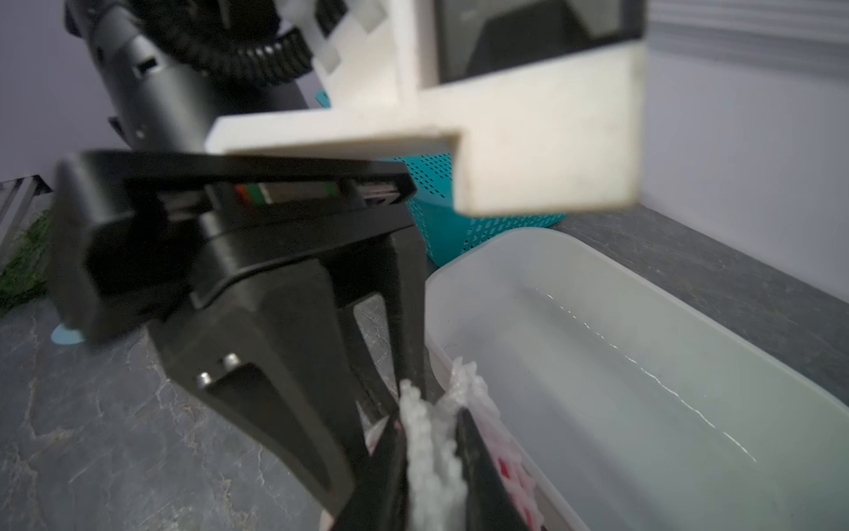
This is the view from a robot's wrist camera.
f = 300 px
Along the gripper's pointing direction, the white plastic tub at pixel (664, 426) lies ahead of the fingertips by 7.6 cm.
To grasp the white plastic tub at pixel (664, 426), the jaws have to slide right.
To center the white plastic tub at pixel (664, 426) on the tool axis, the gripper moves 16.6 cm right and 10.4 cm down.
